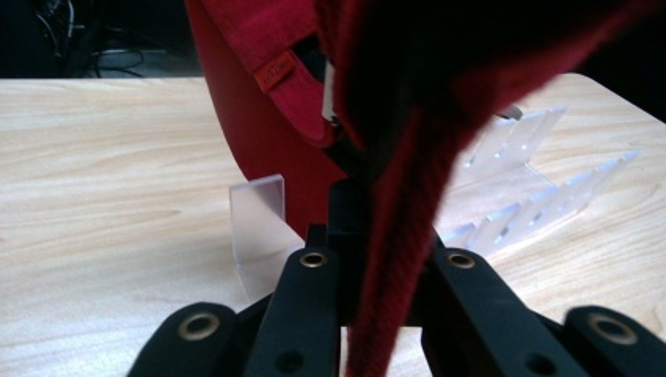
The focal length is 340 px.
What depth would a depth sensor at the camera report for point (197, 121)? Use centimeters. 29.4
Between point (296, 305) and point (84, 183), what's closest to the camera? point (296, 305)
21 centimetres — is point (470, 189) closer than that to the camera? Write 1 for yes and 0 for no. 0
Find the distance between point (186, 178) and the camera. Use centimeters. 24.7
Distance of point (68, 93) from the lens? Use centimeters. 28.9
How much distance separates the camera from point (179, 231)? Use centimeters. 21.5
Any idea how far point (470, 189) is from point (179, 231)? Use centimeters. 23.2
